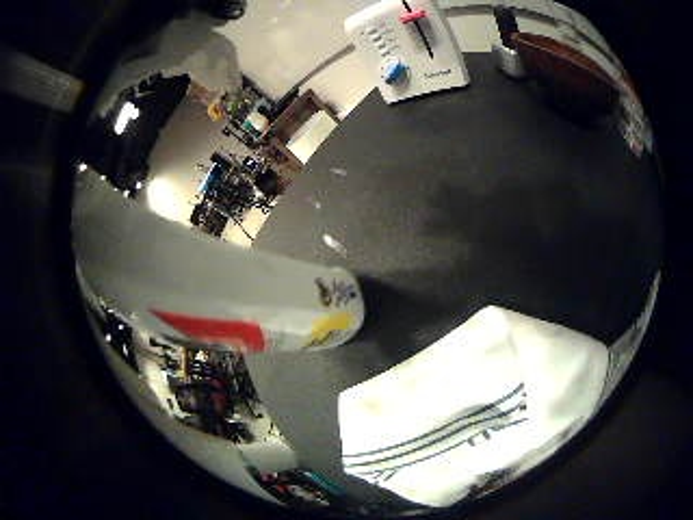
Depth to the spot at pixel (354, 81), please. Around 66.7 cm.
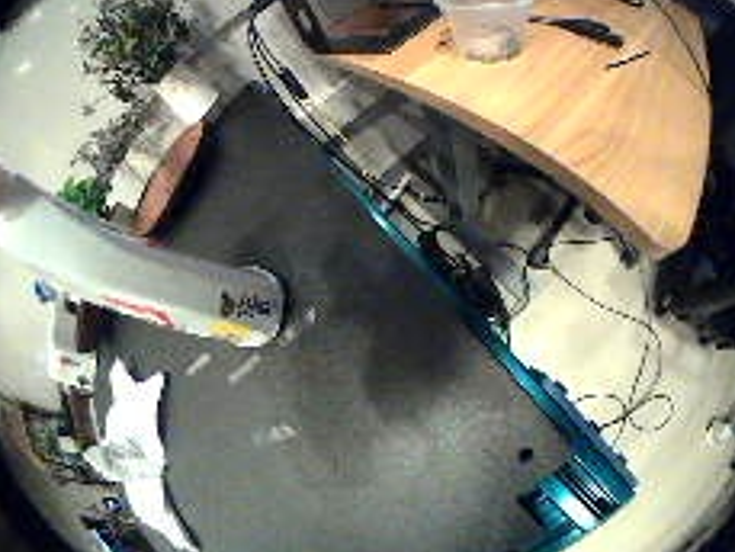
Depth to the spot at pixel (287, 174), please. Around 25.0 cm.
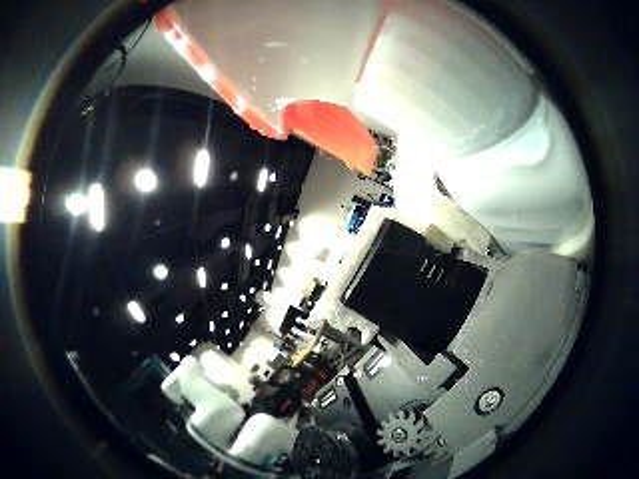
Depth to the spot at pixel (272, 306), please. Around 768.7 cm.
